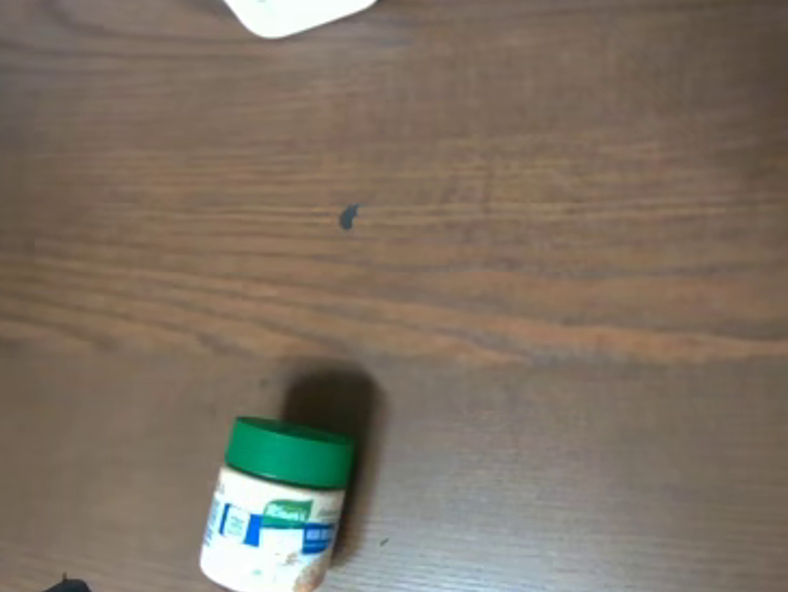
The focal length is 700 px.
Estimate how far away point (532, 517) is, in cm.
37.6
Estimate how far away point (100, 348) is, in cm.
46.1
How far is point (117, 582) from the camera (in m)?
0.445
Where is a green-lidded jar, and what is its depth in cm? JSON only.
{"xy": [288, 461], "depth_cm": 35.0}
